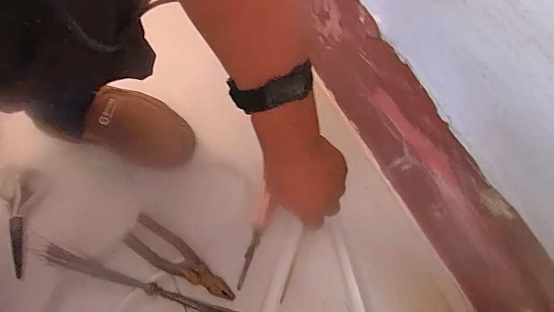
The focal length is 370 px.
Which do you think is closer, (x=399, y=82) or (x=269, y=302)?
(x=399, y=82)

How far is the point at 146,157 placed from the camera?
0.522 m

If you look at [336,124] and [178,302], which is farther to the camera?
[336,124]

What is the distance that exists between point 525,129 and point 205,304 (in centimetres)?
41.0

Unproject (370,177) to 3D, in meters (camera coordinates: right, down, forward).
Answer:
(0.132, 0.030, 0.513)

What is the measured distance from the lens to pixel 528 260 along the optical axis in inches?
12.12

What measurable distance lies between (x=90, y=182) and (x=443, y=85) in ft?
1.544

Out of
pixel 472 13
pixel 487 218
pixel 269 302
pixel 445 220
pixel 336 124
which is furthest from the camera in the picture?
pixel 336 124

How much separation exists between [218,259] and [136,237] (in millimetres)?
115

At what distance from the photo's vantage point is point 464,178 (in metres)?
0.334

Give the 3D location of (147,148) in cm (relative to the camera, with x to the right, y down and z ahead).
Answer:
(-18.5, -1.1, 52.2)

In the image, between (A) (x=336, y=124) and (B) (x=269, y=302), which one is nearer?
(B) (x=269, y=302)

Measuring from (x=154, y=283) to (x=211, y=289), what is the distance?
0.077 metres

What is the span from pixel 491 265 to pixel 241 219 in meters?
0.299

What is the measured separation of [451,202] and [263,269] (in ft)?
0.825

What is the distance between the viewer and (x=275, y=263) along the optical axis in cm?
49.4

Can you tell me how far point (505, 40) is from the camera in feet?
0.687

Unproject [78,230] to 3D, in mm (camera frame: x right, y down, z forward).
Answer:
(-276, 104, 509)

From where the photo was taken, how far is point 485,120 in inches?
10.56

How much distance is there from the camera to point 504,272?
35.1cm

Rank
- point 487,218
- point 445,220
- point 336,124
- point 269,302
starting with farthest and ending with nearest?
point 336,124 → point 269,302 → point 445,220 → point 487,218

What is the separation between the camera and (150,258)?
0.493 metres

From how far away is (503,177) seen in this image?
0.279 m
